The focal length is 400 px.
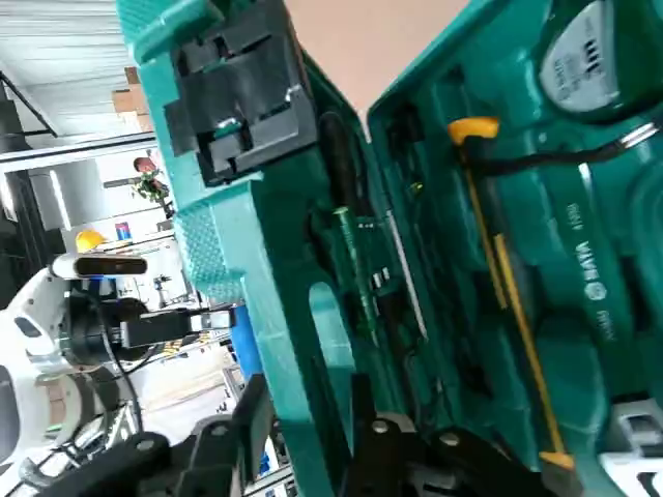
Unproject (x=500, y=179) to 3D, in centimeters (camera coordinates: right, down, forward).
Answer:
(10.5, -4.4, 25.0)

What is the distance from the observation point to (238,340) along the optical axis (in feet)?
3.32

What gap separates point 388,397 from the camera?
173mm

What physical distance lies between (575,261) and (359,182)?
12.5cm

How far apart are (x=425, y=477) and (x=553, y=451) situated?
0.694ft

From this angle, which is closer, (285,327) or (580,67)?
(285,327)

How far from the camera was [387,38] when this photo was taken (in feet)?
1.17

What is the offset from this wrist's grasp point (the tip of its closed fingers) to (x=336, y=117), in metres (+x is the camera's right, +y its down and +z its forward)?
(0.010, -0.118, 0.034)

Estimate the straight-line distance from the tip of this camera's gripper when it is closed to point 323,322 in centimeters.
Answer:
2.7

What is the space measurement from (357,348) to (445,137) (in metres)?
0.19

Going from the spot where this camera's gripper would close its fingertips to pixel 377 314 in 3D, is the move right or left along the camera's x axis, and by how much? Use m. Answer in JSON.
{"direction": "right", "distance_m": 0.030}

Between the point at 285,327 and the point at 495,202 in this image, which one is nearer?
the point at 285,327

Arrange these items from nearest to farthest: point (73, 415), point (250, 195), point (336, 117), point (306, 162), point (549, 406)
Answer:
point (250, 195) < point (306, 162) < point (336, 117) < point (549, 406) < point (73, 415)

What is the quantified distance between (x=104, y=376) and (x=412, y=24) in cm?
55.8

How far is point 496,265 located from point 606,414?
10.3cm

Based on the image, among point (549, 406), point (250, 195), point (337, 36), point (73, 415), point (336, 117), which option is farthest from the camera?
point (73, 415)

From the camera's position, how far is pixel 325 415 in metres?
0.13

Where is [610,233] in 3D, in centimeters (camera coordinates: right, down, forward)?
(13.7, -0.8, 19.7)

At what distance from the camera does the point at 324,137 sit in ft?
0.61

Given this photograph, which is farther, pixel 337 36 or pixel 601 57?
pixel 337 36

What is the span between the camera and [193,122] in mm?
127

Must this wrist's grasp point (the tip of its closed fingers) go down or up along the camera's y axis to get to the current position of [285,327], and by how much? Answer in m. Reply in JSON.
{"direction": "up", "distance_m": 0.031}

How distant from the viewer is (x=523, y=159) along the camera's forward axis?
0.756 feet

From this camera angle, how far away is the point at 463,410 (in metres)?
0.31

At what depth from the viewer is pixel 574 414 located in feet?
0.77

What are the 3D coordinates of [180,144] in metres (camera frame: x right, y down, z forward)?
(-0.049, -0.034, 0.128)

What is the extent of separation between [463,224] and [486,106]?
0.270 feet
